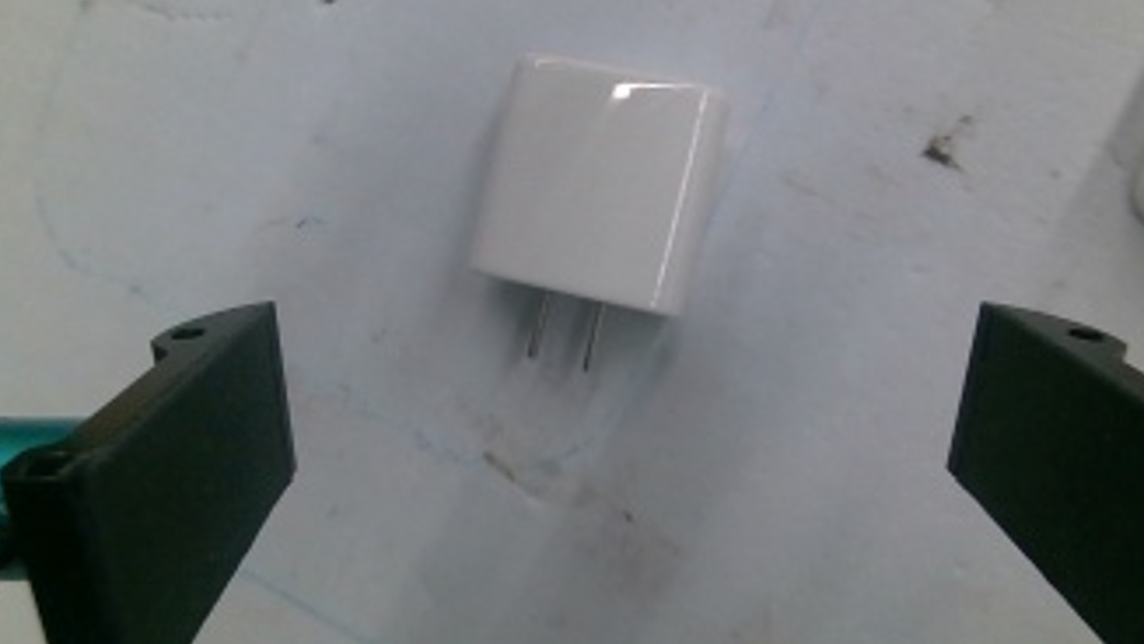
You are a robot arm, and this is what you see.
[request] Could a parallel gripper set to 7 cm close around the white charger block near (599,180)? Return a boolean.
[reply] true
